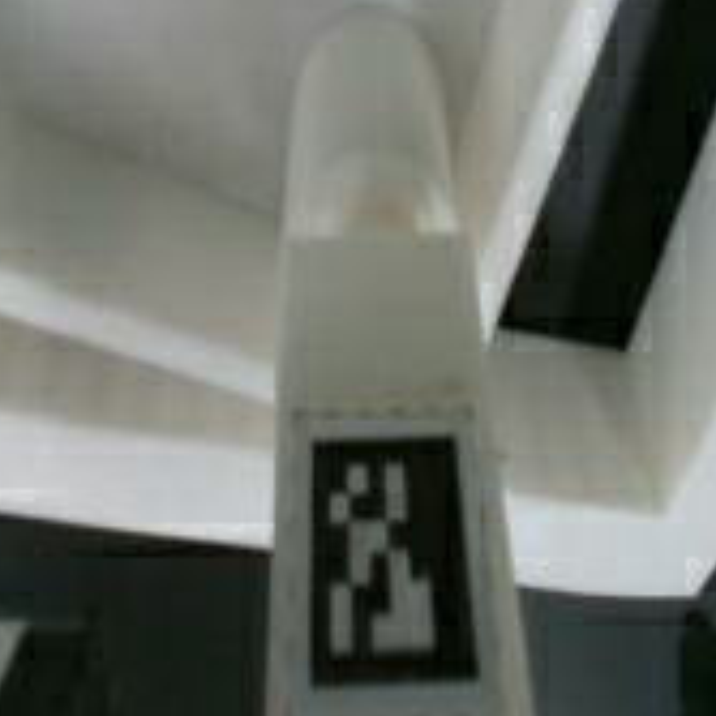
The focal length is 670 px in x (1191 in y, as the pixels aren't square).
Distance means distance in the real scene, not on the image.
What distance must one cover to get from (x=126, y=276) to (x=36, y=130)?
2.8 centimetres

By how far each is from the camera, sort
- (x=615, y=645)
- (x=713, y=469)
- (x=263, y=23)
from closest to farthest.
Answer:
1. (x=263, y=23)
2. (x=713, y=469)
3. (x=615, y=645)

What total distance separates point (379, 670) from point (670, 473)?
104mm

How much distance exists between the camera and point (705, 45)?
0.463 ft

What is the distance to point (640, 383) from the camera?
17.3 cm

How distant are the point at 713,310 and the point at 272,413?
0.096m

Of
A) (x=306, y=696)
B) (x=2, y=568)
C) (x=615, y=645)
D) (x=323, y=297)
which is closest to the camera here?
(x=306, y=696)

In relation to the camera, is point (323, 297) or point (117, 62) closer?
point (323, 297)

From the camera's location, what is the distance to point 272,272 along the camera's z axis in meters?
0.148

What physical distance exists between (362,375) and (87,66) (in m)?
0.075

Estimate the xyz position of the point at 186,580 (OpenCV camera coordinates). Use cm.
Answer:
(-5.5, 4.0, 21.9)

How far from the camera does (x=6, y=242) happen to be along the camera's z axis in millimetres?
128

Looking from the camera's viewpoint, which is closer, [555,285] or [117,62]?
[117,62]

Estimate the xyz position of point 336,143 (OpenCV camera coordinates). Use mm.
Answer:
(-4, -22, 123)

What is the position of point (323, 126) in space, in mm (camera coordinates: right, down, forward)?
(-6, -25, 126)

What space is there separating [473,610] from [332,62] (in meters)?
0.070

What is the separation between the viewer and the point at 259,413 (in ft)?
0.488

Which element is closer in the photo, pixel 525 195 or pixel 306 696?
pixel 306 696

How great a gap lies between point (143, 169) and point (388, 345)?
7.2 cm

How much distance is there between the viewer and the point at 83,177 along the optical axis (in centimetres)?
14.0

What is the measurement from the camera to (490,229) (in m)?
0.124

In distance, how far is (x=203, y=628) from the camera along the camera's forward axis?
0.758ft

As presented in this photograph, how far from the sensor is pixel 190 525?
0.512 feet
